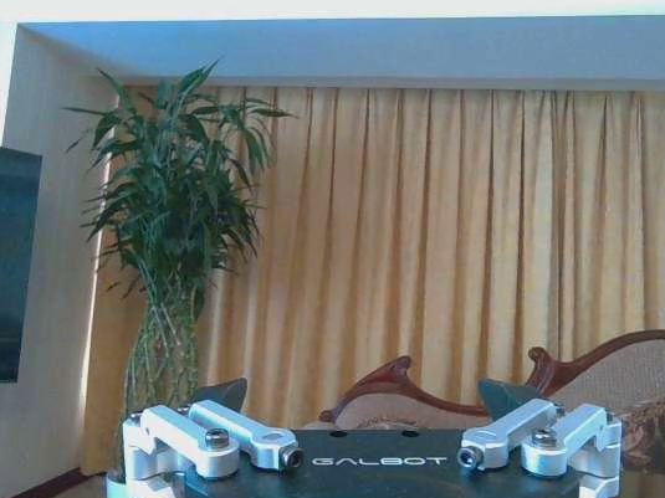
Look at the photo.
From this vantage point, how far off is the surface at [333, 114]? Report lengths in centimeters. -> 282.5cm
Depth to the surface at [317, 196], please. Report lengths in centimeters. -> 277.2cm
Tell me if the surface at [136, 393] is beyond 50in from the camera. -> yes
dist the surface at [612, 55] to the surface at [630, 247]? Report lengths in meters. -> 0.971m
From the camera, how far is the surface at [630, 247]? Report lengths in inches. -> 99.3in
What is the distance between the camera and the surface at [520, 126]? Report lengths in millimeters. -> 2669mm
